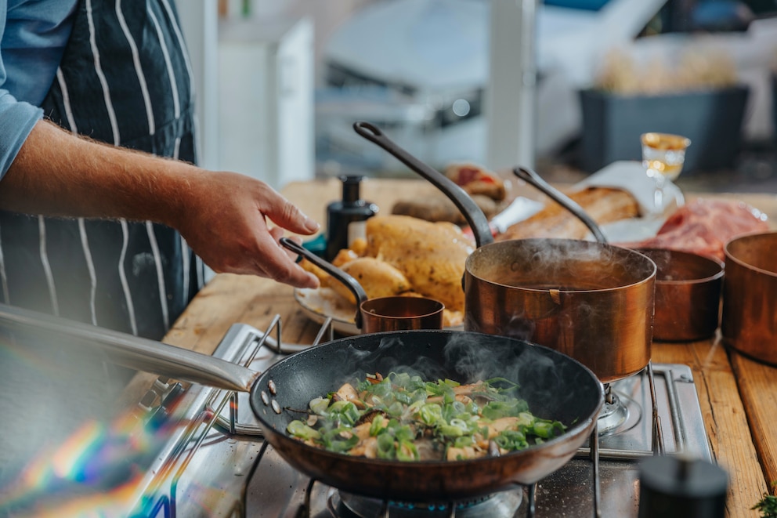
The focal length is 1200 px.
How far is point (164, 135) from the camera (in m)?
1.49
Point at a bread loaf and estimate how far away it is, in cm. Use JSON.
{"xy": [568, 222], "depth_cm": 154.2}
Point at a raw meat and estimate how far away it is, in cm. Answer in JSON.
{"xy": [705, 226], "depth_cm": 147.5}
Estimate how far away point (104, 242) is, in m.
1.47
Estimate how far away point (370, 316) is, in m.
1.18
